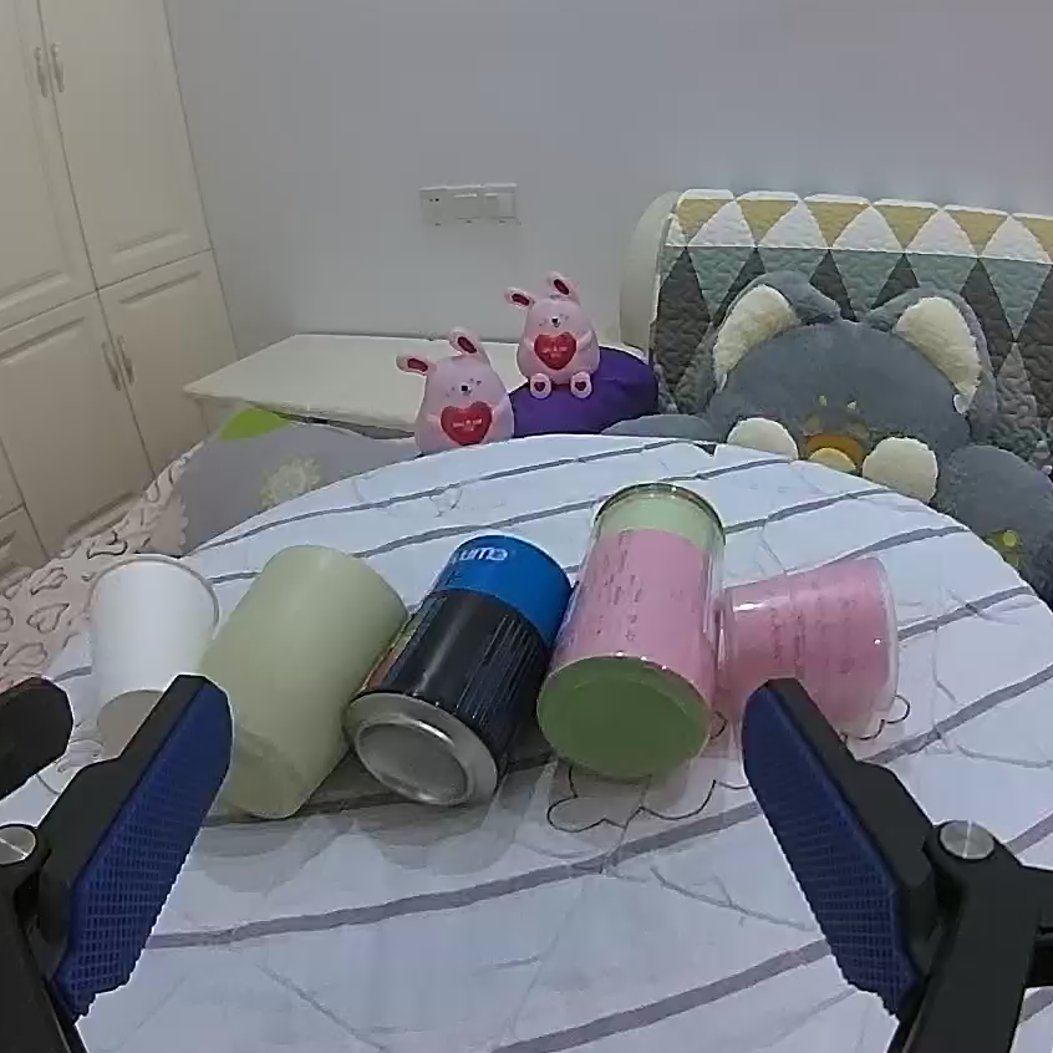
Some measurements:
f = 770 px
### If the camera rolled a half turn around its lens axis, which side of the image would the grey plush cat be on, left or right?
left

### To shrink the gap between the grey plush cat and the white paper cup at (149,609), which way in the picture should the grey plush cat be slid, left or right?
left

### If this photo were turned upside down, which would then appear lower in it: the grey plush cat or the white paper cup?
the grey plush cat

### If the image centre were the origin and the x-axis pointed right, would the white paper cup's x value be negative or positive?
negative

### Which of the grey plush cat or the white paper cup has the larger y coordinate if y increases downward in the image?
the white paper cup

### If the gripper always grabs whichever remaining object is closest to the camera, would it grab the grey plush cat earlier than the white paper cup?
no

